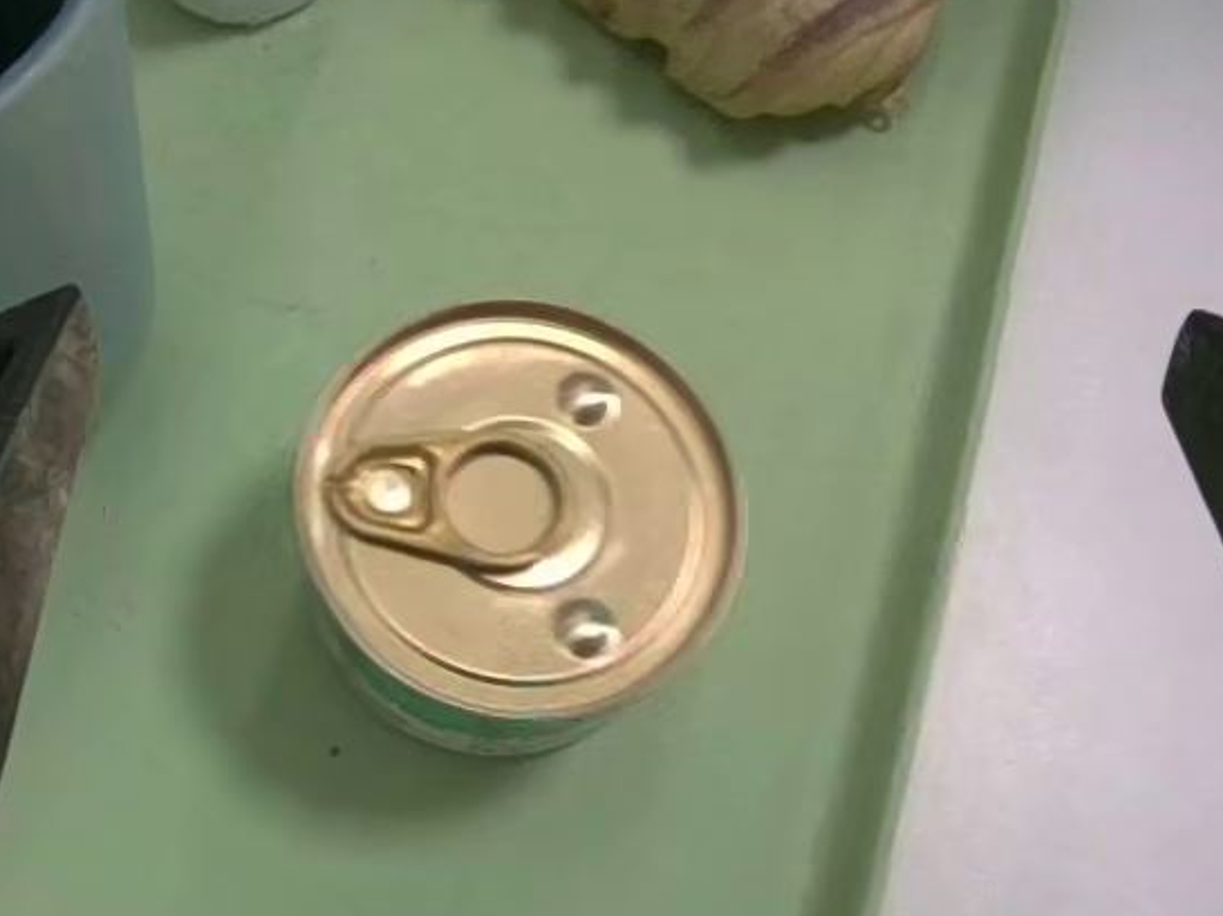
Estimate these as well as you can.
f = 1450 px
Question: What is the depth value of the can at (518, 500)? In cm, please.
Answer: 21.2 cm

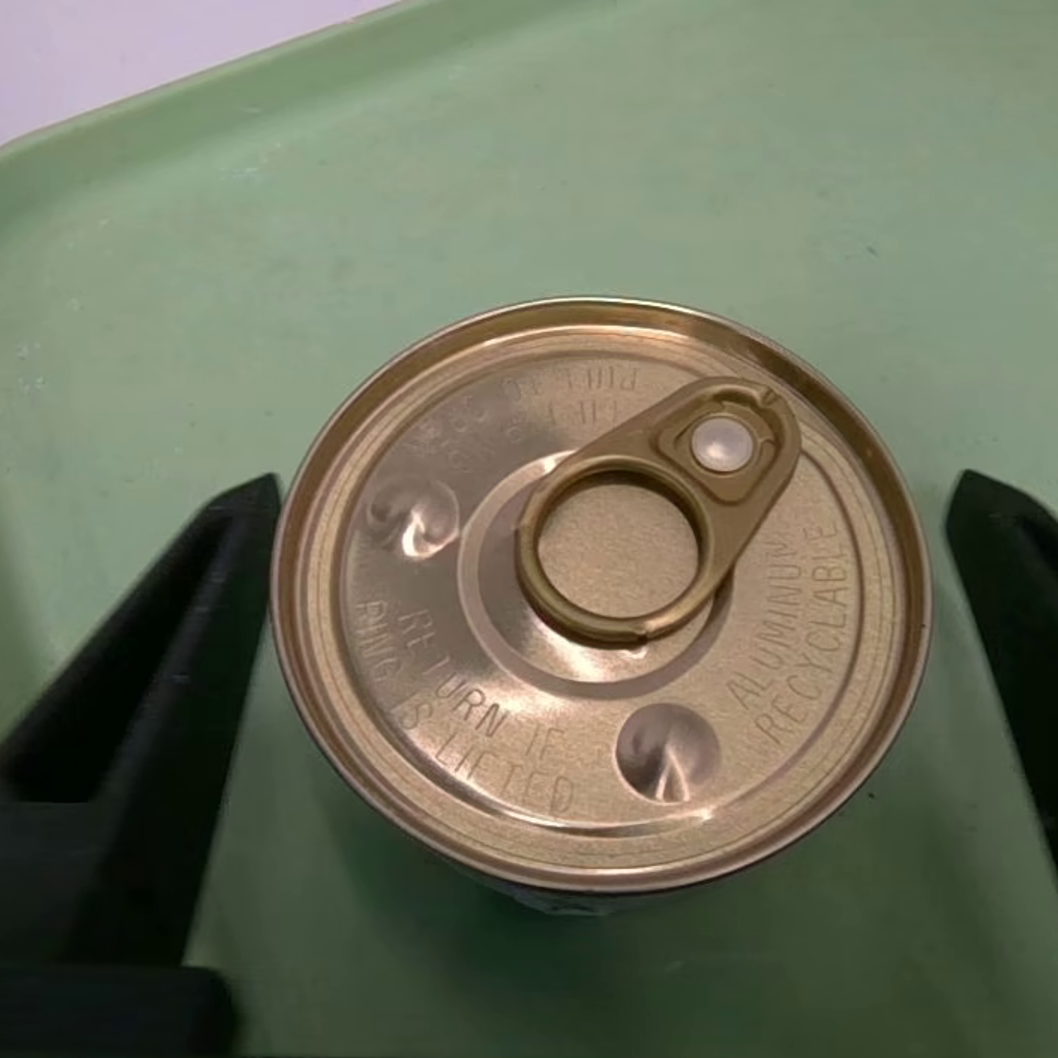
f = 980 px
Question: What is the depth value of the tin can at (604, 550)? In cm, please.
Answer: 10.2 cm

